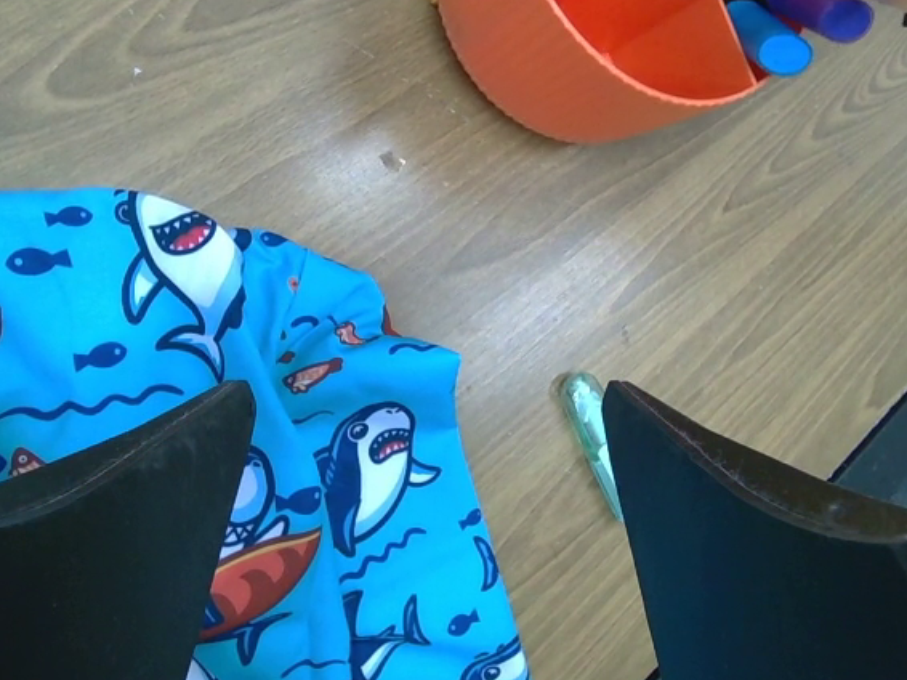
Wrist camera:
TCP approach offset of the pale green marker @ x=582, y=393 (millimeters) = 91
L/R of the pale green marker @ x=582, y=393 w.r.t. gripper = right
